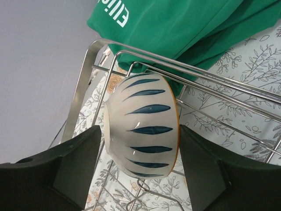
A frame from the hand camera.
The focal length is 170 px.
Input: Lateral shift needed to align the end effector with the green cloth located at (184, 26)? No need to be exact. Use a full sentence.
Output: The lateral move that lines the hand up with the green cloth located at (184, 26) is 0.04 m to the right.
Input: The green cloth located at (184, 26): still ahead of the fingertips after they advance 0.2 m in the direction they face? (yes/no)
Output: no
